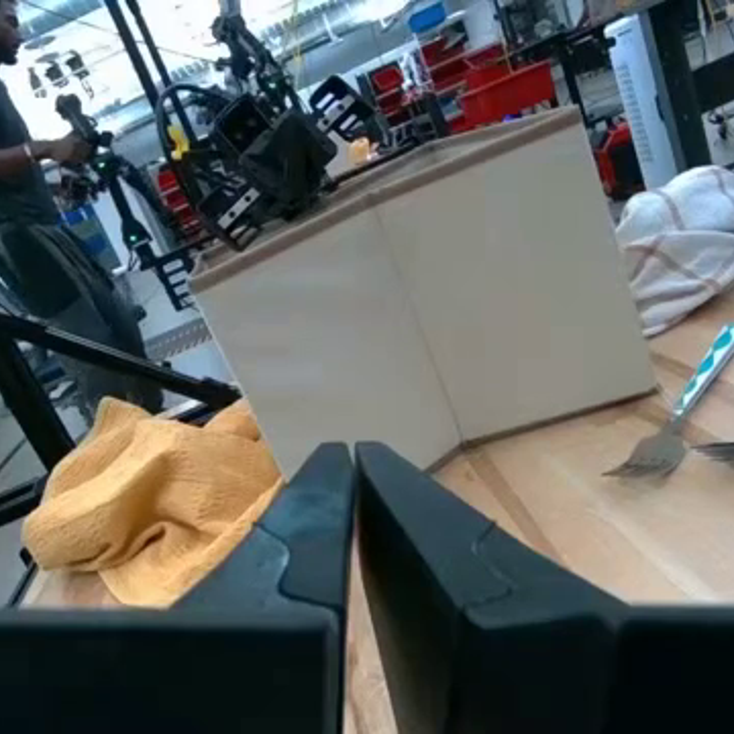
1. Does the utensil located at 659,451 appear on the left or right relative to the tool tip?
Right
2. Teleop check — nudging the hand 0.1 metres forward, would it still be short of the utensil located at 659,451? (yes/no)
Yes
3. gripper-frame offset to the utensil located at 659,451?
Right 0.210 metres, down 0.129 metres, forward 0.250 metres
